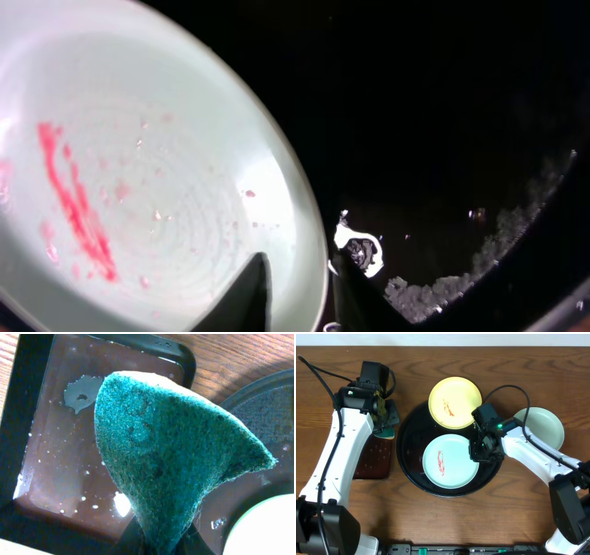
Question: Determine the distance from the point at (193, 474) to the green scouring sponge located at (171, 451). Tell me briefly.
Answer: Straight line: 1.0 cm.

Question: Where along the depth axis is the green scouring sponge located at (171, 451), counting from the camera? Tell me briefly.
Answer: Estimated at 6.3 cm.

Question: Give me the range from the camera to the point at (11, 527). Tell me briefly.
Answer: 26.0 cm from the camera.

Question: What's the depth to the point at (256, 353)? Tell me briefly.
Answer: The depth is 23.3 cm.

